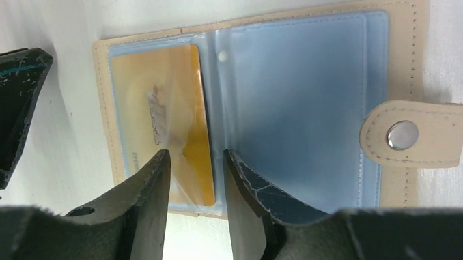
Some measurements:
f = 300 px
Which of the image's two halves, right or left, should you print if you want the orange card at column 160, row 114 out of the print?
Answer:
right
In a 1x2 grid whose cells are indexed by decreasing x, which cell contains the orange card at column 160, row 114, column 0 or column 1?
Answer:
column 1
